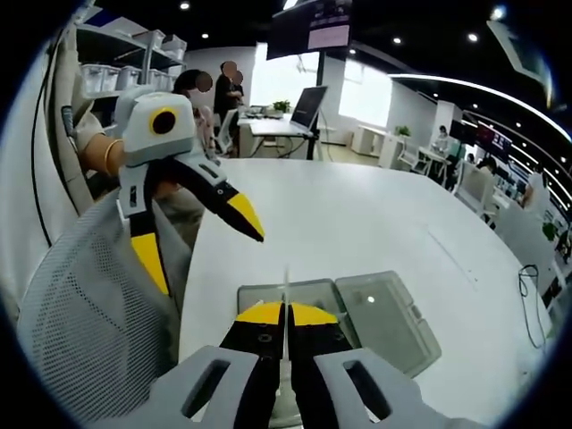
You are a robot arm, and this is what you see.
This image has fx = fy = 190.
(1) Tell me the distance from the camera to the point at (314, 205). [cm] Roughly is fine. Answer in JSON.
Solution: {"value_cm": 46}
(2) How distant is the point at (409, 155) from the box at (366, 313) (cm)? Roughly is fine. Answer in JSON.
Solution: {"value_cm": 356}
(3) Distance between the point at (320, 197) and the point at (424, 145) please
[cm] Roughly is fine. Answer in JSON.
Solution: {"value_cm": 635}
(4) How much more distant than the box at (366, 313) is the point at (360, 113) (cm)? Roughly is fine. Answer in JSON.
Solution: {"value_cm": 401}
